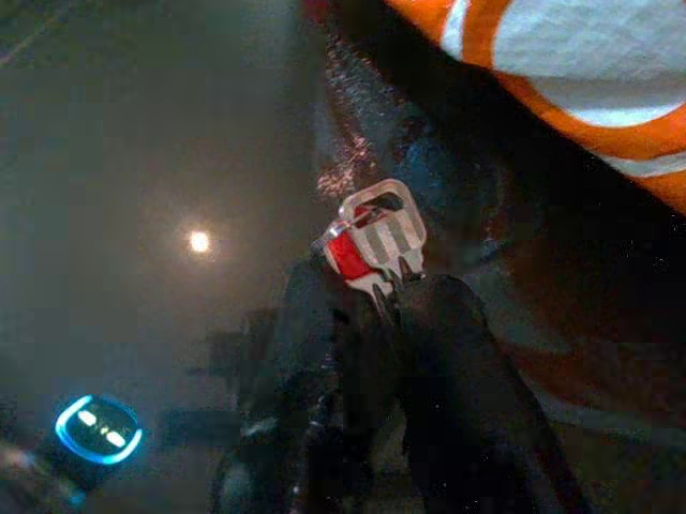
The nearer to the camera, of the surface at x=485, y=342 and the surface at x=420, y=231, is the surface at x=485, y=342.
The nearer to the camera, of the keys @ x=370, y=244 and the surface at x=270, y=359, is the surface at x=270, y=359.
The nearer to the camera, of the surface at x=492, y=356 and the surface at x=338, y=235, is the surface at x=492, y=356.
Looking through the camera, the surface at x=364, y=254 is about 89 mm away.
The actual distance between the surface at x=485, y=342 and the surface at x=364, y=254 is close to 30 mm.
